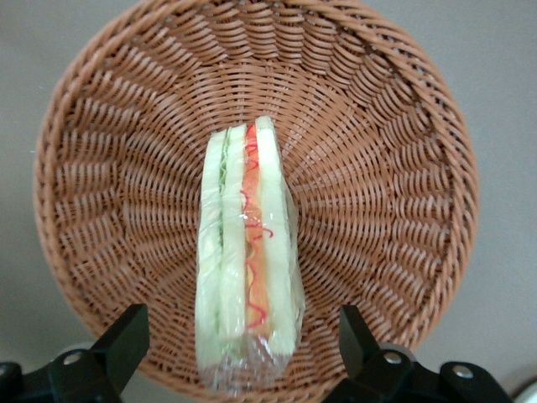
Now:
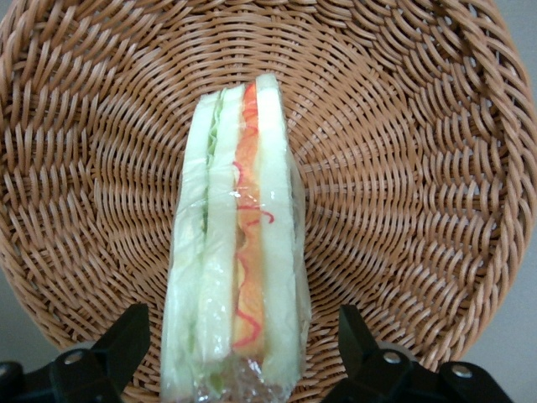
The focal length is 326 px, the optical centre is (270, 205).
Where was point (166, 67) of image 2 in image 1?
[181, 109]
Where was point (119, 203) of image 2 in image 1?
[144, 220]
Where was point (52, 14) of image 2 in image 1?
[95, 78]
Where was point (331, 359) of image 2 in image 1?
[325, 344]
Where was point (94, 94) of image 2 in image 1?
[123, 133]
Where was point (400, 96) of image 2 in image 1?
[372, 127]
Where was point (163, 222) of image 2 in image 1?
[181, 235]
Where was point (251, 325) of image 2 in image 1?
[259, 312]
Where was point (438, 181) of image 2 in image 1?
[406, 195]
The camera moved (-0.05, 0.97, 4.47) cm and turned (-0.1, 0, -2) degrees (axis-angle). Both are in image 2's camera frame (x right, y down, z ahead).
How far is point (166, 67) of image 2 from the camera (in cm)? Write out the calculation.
Same point in image 1: (181, 109)
Lens distortion: small
Without the rotation = (181, 109) rotated by (0.1, 0, 2) degrees = (184, 105)
Disparity in y = 105 - 67 = 38 px
Pixels from centre = 105 - 205 = -100 px
Depth = (focal length × move down - pixels from centre × move ahead) / disparity = (326 × 0.97 - (-100) × 4.47) / 38 = (316.22 - (-447)) / 38 = 763.22 / 38 = 20.1 cm
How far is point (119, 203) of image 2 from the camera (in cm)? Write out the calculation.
Same point in image 1: (144, 220)
Lens distortion: small
Without the rotation = (144, 220) rotated by (0.1, 0, 2) degrees = (144, 215)
Disparity in x = 144 - 119 = 25 px
Pixels from centre = 144 - 270 = -126 px
Depth = (focal length × move right - pixels from centre × move ahead) / disparity = (326 × (-0.05) - (-126) × 4.47) / 25 = (-16.3 - (-563.22)) / 25 = 546.92 / 25 = 21.9 cm
